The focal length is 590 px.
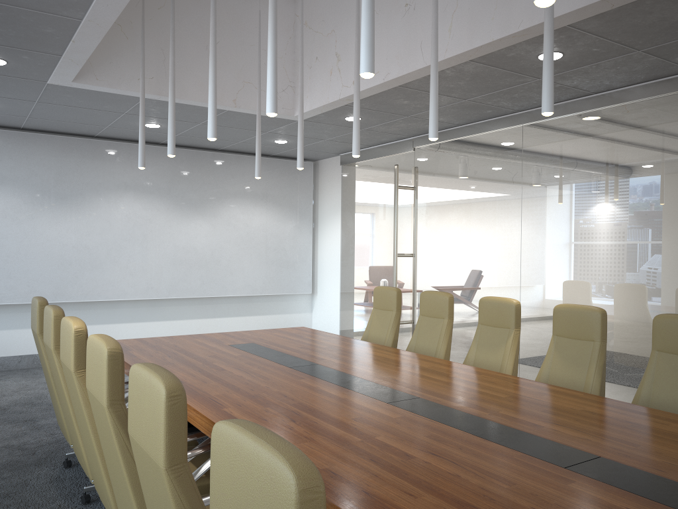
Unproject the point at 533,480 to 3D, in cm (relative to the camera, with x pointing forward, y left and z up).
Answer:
(235, -78, -90)

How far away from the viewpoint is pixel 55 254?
28.5 feet

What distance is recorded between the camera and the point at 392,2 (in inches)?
227

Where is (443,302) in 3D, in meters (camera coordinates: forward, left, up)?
(5.72, -1.02, -0.47)

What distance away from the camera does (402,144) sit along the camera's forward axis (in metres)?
9.00

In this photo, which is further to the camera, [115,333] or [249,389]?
[115,333]

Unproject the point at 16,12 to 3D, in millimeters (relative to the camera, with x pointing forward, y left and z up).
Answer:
(4266, 2345, 1758)

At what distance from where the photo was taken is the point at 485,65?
534cm

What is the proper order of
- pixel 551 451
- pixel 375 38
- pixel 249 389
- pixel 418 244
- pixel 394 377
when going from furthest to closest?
1. pixel 418 244
2. pixel 375 38
3. pixel 394 377
4. pixel 249 389
5. pixel 551 451

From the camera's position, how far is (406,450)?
8.80 feet

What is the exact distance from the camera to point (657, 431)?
3008 mm

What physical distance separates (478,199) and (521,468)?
18.4 ft

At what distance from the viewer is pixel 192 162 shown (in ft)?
32.1

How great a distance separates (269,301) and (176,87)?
5.08 metres

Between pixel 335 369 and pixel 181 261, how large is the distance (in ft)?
19.3

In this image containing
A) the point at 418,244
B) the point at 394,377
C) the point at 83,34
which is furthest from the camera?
the point at 418,244

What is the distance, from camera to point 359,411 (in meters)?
3.31

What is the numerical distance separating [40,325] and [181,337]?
1.69 metres

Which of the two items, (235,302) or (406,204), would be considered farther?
(235,302)

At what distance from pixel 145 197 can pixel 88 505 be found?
6062 millimetres

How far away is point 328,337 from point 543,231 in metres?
2.86

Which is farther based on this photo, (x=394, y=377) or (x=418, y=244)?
(x=418, y=244)

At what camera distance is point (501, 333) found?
16.7 feet
